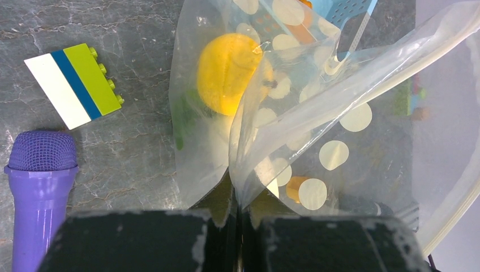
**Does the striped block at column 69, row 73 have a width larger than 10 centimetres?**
Nope.

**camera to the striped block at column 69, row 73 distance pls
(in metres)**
Looks like 0.214 metres.

